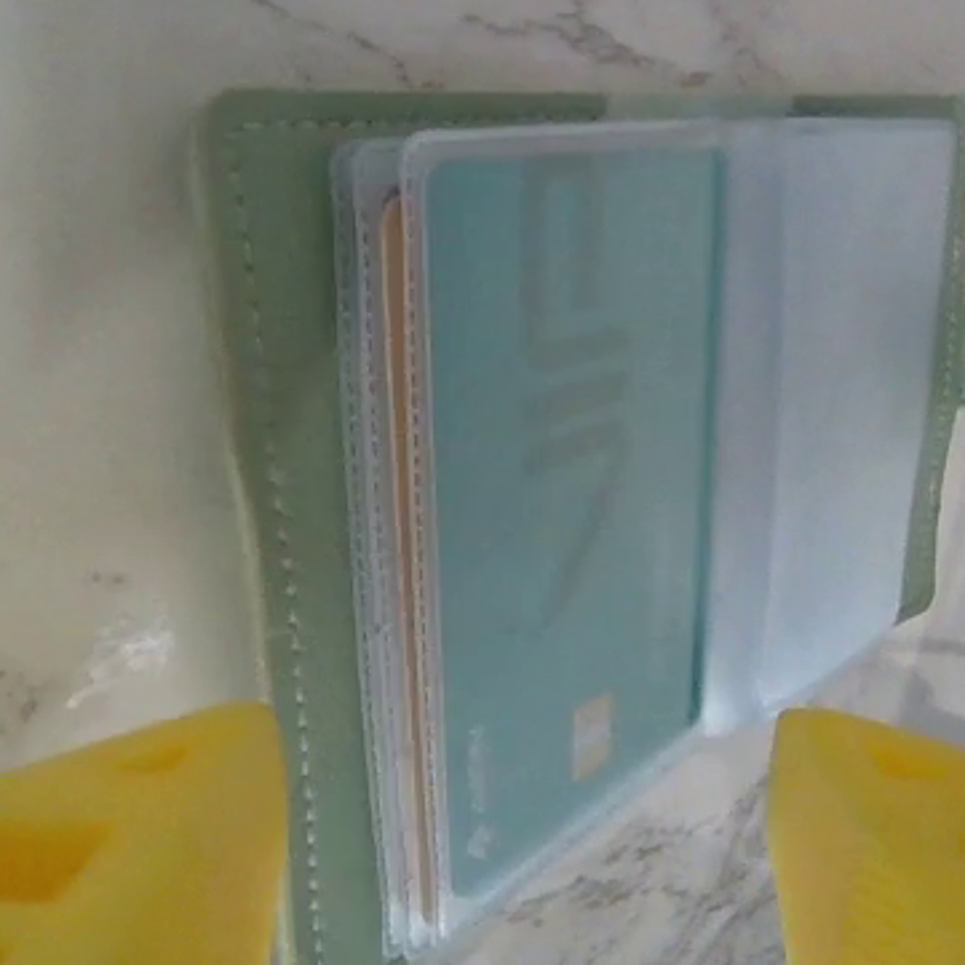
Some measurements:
the card holder near [298, 279] in-plane fingertip correction:
left: 22 mm / up: 37 mm
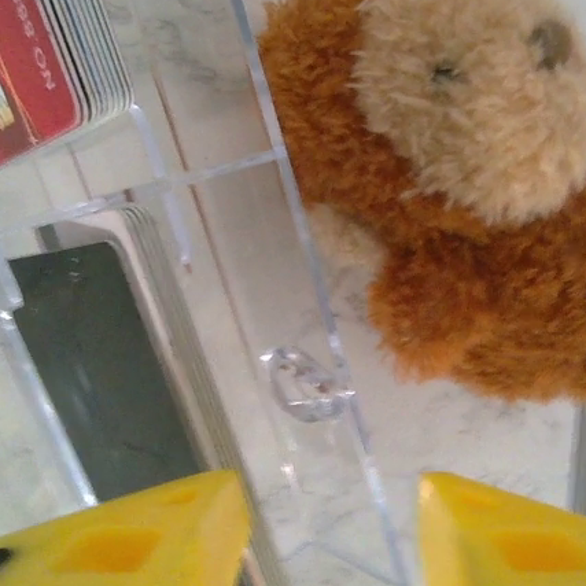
the brown plush toy near [441, 92] in-plane fingertip correction:
right: 29 mm / up: 60 mm
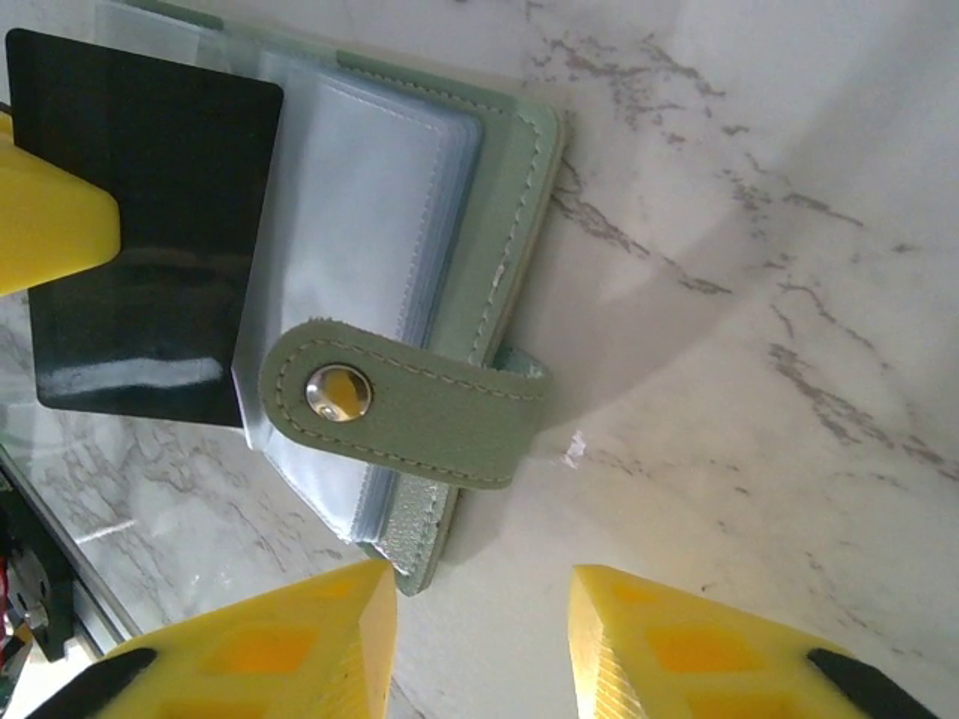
the dark card near [135, 333] in-plane fingertip correction:
left: 85 mm / up: 19 mm
